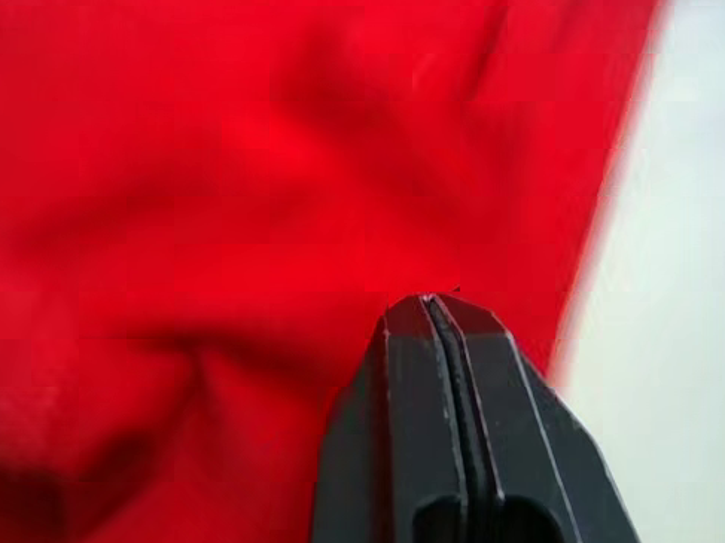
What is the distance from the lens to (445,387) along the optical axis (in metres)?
0.067

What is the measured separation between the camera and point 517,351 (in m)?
0.071

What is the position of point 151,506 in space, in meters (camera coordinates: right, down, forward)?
(-0.030, 0.033, 0.082)

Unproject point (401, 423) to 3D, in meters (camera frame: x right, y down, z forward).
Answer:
(0.004, 0.016, 0.062)

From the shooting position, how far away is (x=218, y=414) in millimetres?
88

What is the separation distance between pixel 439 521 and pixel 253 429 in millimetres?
40

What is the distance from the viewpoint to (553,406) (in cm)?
6.5

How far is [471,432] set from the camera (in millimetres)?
63

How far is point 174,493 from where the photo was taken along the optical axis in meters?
0.083

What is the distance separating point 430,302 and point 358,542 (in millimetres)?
36

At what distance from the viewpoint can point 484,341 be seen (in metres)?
0.071

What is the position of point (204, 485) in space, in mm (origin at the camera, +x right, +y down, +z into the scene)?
(-23, 31, 84)

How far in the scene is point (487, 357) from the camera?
6.9 cm

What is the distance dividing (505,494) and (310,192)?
66mm

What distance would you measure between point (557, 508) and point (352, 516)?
0.78 inches

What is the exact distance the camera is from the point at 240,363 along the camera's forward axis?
0.091 meters
